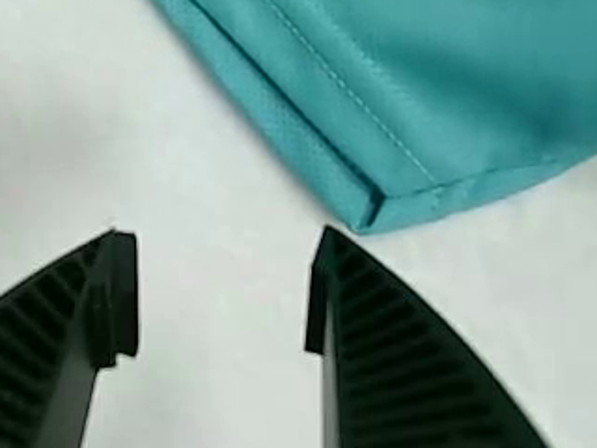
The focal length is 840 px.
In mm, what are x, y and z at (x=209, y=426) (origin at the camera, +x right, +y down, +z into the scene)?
(-20, 46, 196)

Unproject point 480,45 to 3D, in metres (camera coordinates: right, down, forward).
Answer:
(0.037, -0.036, 0.176)

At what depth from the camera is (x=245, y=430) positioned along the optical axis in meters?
0.196

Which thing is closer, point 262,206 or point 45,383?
point 45,383

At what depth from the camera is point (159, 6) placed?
17.5 cm

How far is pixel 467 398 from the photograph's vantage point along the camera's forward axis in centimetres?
9.9

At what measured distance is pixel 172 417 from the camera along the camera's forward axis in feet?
0.641

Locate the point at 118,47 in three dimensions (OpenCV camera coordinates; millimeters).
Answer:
(-39, -38, 177)

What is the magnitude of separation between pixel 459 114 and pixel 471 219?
0.90 inches

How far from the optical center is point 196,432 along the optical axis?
19.6 centimetres

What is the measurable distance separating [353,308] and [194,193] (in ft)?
0.249

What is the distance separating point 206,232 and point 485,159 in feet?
0.199

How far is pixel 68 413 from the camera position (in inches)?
4.09

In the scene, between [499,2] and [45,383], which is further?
[499,2]

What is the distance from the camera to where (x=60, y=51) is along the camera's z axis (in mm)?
177

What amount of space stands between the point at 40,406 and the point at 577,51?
129 millimetres

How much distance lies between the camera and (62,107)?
17.9 centimetres

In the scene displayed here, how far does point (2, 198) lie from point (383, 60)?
0.089 meters

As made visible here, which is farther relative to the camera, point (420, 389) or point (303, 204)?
point (303, 204)

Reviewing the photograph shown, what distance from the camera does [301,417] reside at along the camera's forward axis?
196mm
